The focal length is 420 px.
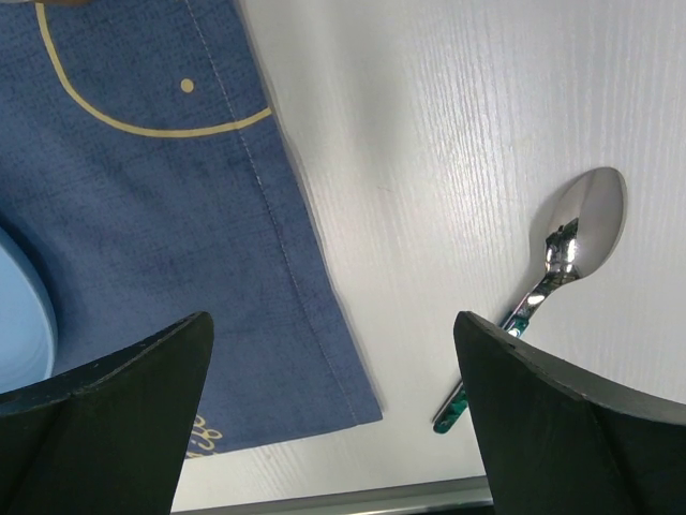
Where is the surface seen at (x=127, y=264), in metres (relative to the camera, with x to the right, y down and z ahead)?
(-0.134, 0.002, 0.259)

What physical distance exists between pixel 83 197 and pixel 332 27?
0.17m

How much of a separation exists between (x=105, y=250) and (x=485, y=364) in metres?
0.23

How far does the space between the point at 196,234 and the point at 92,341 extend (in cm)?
12.1

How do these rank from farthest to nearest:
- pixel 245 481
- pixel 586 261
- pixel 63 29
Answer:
pixel 245 481 > pixel 586 261 > pixel 63 29

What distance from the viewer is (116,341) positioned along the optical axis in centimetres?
29.1

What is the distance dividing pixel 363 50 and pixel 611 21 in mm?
116

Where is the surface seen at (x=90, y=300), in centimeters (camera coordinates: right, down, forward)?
(-16.5, 2.6, 27.3)

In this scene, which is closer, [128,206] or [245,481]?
[128,206]

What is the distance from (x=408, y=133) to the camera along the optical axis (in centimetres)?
22.0

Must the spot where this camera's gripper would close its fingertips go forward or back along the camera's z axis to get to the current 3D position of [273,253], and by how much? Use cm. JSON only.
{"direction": "forward", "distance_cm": 10.3}

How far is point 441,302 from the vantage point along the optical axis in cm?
26.8

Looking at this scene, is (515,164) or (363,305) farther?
(363,305)

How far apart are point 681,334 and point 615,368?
0.148 feet

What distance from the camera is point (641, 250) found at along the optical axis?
0.25 m

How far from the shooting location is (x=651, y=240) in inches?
9.57

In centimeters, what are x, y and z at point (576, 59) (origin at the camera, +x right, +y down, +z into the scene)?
(11.3, -9.7, 20.1)

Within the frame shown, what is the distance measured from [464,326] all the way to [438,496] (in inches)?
11.33

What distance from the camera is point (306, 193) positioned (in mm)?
237

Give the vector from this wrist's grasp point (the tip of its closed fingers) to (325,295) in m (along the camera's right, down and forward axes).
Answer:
(-0.007, 0.001, 0.115)

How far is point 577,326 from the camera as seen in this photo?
27.3 cm

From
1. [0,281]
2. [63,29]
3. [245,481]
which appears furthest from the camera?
[245,481]

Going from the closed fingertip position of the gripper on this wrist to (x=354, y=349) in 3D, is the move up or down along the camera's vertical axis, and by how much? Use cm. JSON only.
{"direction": "down", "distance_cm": 3.9}

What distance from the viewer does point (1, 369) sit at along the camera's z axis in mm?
299

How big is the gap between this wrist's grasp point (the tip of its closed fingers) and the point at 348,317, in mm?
128

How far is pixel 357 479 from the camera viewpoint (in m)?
0.35
